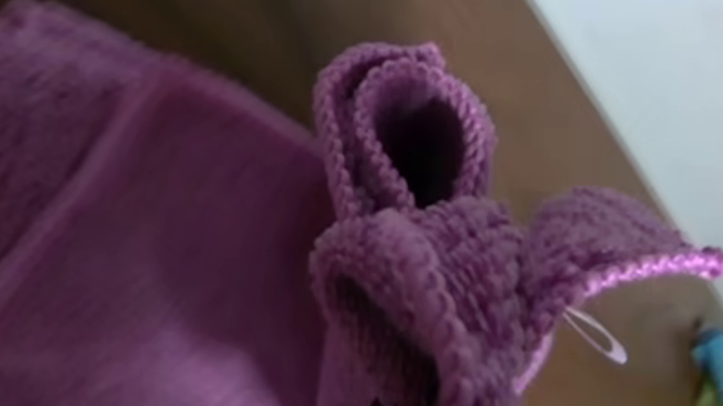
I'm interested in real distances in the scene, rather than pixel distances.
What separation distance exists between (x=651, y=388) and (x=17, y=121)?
1.660 ft

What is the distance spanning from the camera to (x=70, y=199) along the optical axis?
15.0cm

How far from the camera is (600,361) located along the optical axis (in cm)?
40.4

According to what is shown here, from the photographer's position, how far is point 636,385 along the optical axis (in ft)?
1.504

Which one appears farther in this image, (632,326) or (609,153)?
(632,326)

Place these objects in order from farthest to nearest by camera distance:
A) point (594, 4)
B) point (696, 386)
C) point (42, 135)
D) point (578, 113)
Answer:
point (696, 386) > point (578, 113) > point (594, 4) > point (42, 135)

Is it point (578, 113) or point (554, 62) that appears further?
point (578, 113)

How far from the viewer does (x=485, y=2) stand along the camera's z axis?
0.279m

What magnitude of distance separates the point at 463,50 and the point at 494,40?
28 millimetres

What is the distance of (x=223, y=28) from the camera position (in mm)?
184

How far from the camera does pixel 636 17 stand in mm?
334

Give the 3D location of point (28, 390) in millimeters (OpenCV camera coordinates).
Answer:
(-77, 44, 147)

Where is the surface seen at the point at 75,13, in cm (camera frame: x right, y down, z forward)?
(-7.1, -4.8, 15.6)

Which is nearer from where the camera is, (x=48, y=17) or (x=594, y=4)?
(x=48, y=17)

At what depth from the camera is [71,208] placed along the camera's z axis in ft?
0.491

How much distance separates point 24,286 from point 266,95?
88mm

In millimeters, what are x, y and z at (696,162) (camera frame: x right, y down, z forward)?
(277, -33, 460)

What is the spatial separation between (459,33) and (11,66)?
0.597 feet

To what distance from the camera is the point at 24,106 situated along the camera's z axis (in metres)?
0.142

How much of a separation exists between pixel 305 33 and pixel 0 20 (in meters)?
0.090

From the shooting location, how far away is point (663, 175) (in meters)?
0.471

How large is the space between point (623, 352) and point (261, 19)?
14.88 inches

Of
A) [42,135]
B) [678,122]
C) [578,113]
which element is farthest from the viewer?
[678,122]
